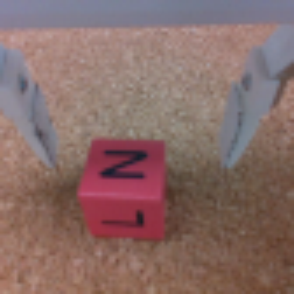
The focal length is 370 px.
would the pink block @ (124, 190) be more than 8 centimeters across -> No.
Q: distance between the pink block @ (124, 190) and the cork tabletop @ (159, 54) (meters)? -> About 0.153 meters.
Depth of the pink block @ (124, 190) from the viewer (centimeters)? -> About 14.3 centimeters.
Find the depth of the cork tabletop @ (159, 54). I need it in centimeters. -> About 26.9 centimeters.
